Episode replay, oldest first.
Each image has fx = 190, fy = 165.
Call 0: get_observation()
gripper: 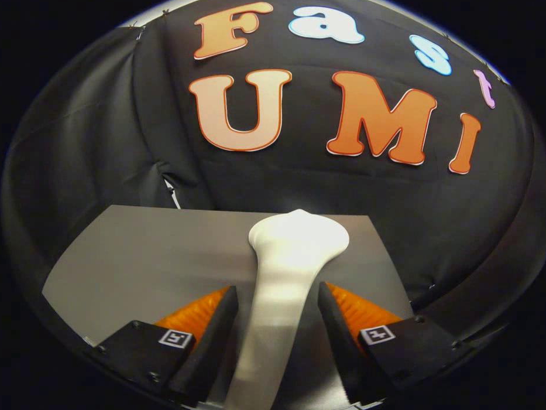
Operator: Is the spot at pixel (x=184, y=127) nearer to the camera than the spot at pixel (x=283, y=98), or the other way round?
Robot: the spot at pixel (x=283, y=98)
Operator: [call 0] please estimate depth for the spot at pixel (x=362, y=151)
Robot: 23.4 in
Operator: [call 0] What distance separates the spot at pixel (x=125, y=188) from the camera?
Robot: 22.9 in
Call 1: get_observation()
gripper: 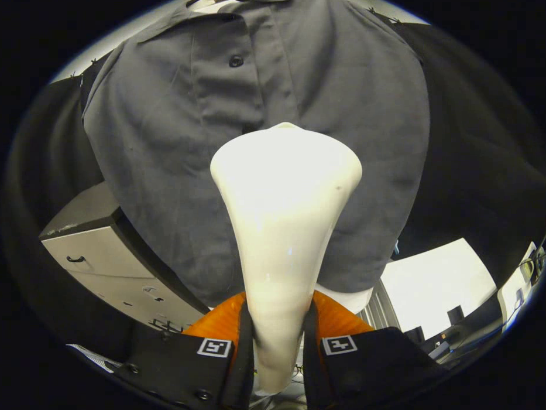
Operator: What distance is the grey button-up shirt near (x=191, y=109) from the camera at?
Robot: 7.3 in
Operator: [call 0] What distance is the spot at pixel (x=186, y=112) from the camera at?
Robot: 23.8 in
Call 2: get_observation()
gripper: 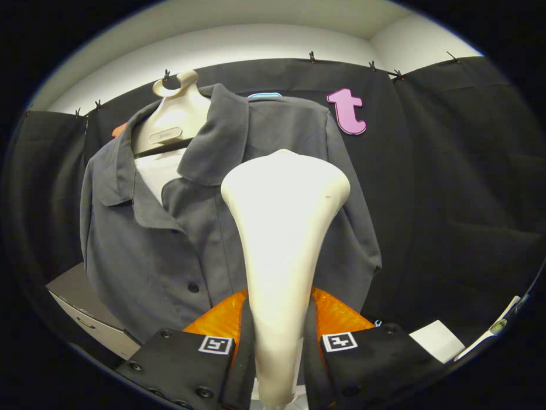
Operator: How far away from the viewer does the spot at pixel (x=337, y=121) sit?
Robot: 30.7 in
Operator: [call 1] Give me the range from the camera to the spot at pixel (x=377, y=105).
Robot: 7.2 in
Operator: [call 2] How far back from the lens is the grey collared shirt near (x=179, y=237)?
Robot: 7.3 in
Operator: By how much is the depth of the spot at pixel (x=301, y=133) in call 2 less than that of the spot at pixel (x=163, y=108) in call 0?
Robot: 14.3 in
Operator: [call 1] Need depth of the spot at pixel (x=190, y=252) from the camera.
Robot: 10.2 in
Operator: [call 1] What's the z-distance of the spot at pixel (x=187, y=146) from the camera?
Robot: 8.1 in
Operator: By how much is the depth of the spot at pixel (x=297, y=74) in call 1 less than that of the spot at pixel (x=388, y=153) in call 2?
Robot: 25.3 in
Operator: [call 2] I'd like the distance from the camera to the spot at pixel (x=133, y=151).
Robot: 7.8 in
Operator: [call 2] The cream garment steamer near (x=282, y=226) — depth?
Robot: 4.3 in
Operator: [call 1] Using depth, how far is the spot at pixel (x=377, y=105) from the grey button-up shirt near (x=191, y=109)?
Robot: 9.2 in
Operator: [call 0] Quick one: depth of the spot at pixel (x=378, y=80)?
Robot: 16.3 in
